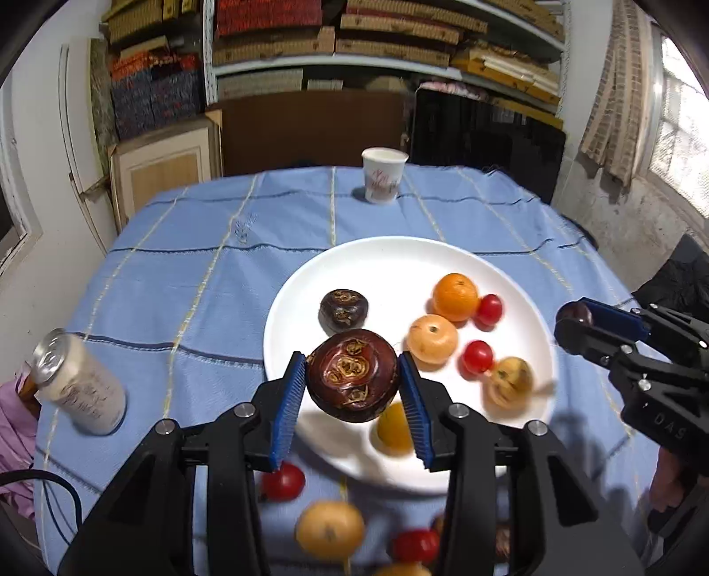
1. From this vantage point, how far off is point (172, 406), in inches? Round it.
~7 inches
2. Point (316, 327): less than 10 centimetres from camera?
no
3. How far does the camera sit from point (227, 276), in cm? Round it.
~30 centimetres
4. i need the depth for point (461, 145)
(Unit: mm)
~1077 millimetres
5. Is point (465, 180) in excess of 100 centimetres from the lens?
no
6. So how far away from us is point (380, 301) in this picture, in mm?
~269 millimetres
